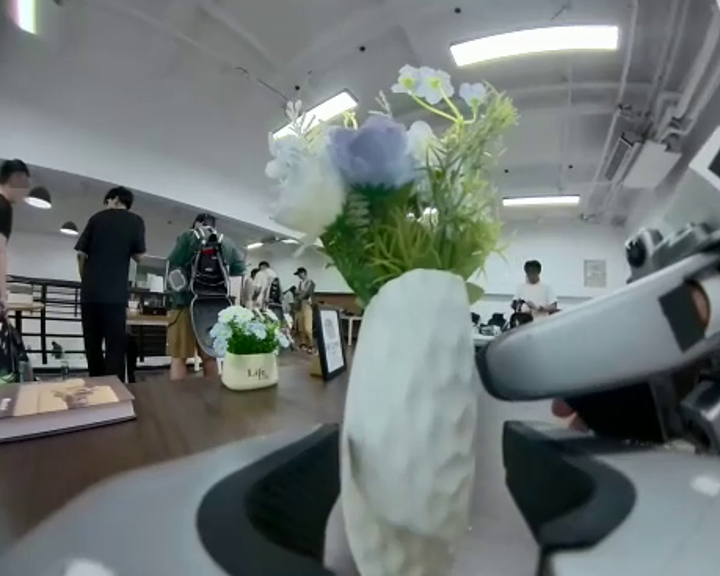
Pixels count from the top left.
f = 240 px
sensor-to-white vase at pixel column 410, row 433 distance	0.08 metres
sensor-to-spot at column 226, row 215 distance	3.37 metres
sensor-to-spot at column 593, row 209 distance	2.99 metres
sensor-to-spot at column 265, row 192 distance	3.81 metres
sensor-to-spot at column 498, row 185 distance	3.42 metres
sensor-to-spot at column 212, row 416 distance	0.35 metres
the spot at column 559, row 195 depth from viewpoint	2.56 metres
sensor-to-spot at column 422, row 496 distance	0.07 metres
